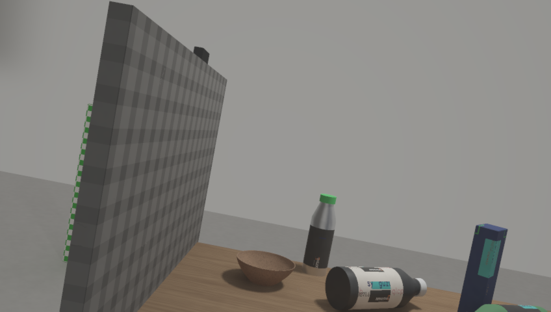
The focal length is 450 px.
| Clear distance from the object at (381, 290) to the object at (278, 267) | 0.05 m |
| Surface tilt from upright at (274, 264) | 36 degrees |
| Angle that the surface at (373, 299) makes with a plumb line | 10 degrees |
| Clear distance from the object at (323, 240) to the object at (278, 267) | 0.07 m |
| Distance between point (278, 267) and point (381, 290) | 0.18 m |
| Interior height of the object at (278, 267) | 0.03 m |
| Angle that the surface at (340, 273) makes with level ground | 90 degrees |
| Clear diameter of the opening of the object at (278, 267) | 0.10 m |
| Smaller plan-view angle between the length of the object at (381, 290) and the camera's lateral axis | 28 degrees |
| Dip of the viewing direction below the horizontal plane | 3 degrees |
